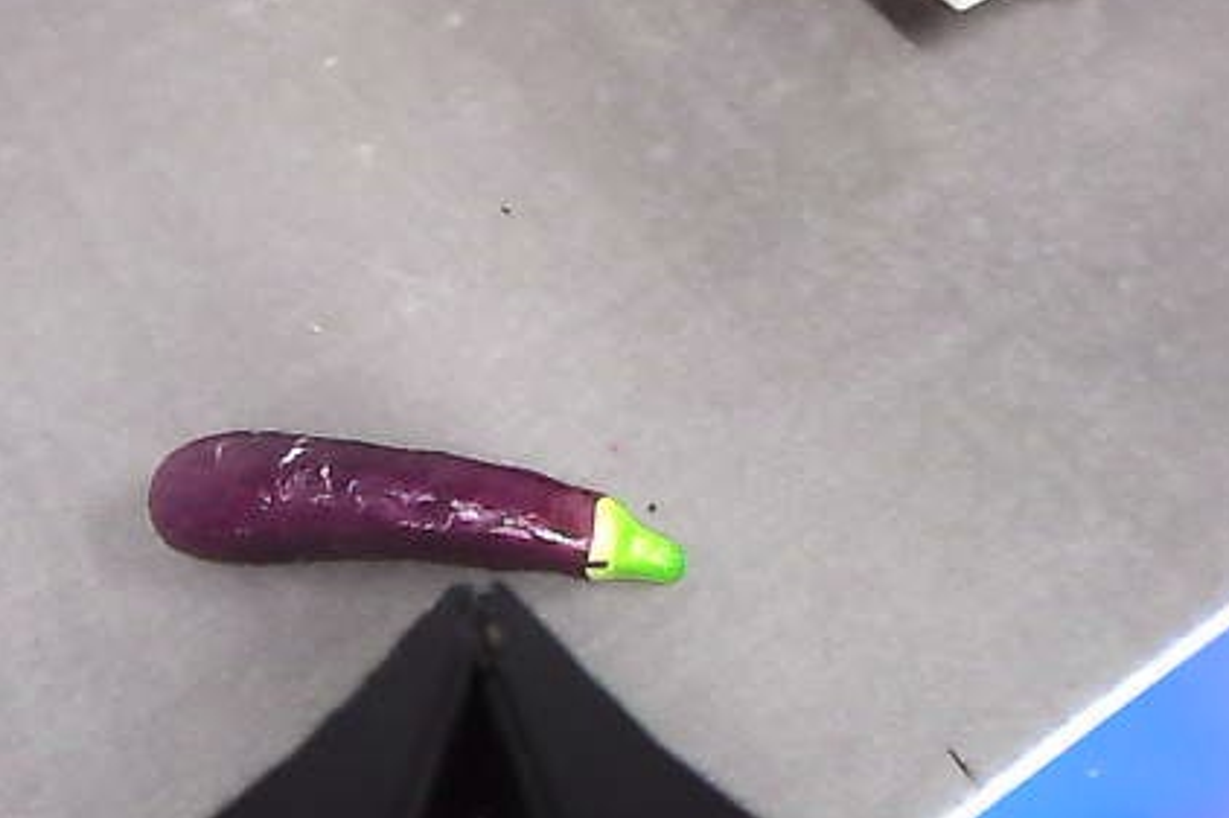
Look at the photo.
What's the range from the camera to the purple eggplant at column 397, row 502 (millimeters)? It's 399mm away.
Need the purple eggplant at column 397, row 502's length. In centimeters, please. My estimate is 15.3cm.
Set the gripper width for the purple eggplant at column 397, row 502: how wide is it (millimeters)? Looks like 33mm.
